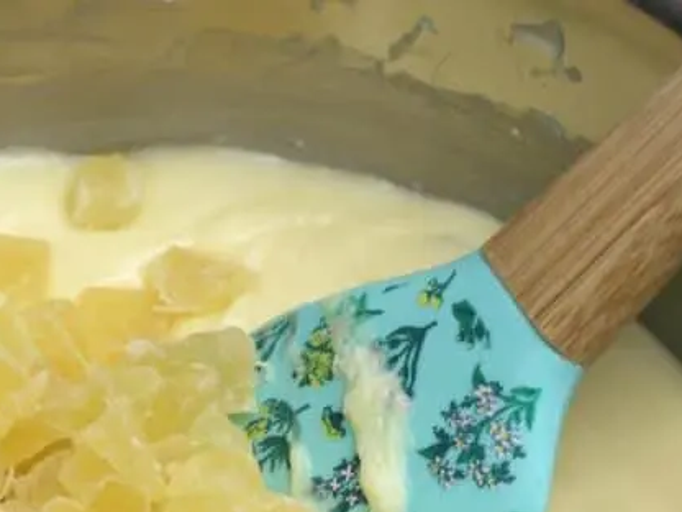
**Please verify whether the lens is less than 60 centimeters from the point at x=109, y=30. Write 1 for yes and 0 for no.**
1

